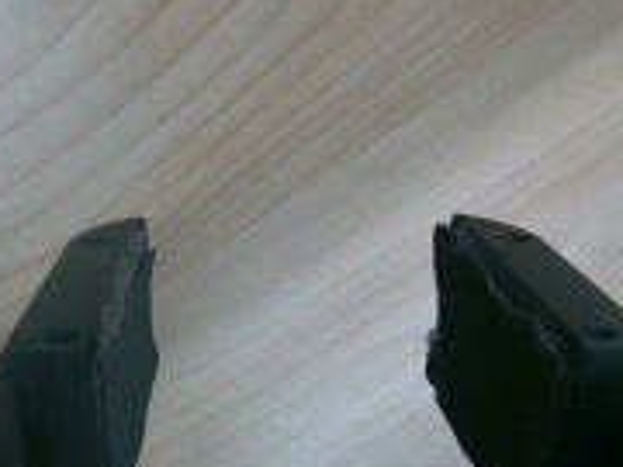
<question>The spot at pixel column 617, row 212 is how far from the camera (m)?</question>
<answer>0.22</answer>
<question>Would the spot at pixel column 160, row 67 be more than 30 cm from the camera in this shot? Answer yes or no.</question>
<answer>no</answer>
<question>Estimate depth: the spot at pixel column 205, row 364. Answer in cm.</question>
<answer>18</answer>
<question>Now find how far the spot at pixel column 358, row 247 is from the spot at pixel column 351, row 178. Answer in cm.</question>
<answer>2</answer>
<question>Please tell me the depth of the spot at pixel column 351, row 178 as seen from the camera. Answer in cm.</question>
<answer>20</answer>
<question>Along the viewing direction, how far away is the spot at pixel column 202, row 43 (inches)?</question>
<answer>7</answer>
